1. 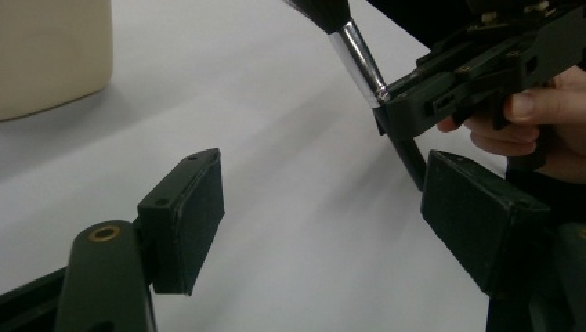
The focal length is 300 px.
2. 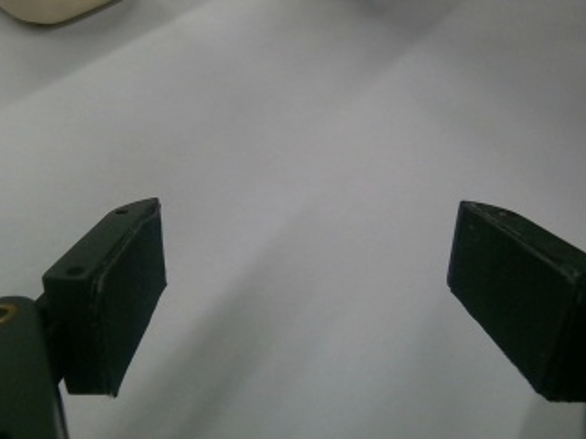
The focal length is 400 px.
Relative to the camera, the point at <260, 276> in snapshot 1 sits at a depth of 170 millimetres.
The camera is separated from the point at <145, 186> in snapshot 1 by 172 millimetres.
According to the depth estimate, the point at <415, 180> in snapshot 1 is 178 millimetres from the camera.
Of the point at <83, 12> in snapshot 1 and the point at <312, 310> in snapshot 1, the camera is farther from the point at <312, 310> in snapshot 1.
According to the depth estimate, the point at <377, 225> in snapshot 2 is 184 millimetres from the camera.
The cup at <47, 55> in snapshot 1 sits 143 millimetres from the camera.
